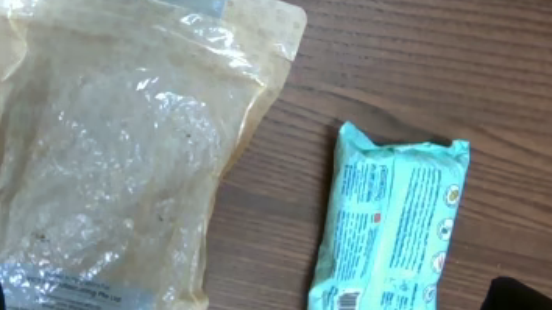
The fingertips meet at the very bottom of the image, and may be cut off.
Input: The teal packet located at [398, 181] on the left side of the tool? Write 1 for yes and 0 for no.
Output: 0
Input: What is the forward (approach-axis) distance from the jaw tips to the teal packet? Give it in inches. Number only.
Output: 6.4
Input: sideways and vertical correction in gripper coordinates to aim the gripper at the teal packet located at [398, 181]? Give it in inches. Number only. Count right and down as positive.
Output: (3.5, 3.1)
